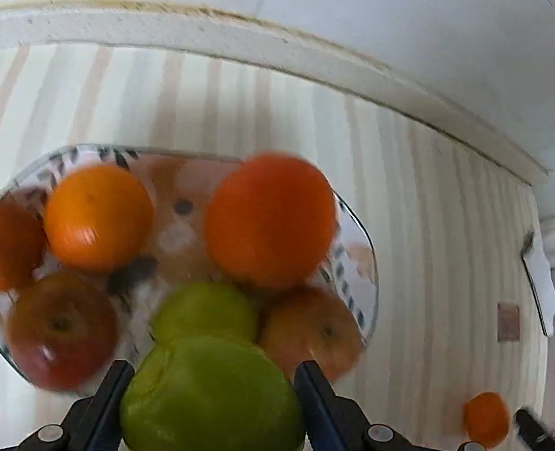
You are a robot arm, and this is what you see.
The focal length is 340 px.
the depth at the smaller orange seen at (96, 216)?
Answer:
15.8 cm
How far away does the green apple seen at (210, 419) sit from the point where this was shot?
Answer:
7.5 cm
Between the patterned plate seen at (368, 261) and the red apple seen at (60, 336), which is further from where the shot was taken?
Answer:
the patterned plate
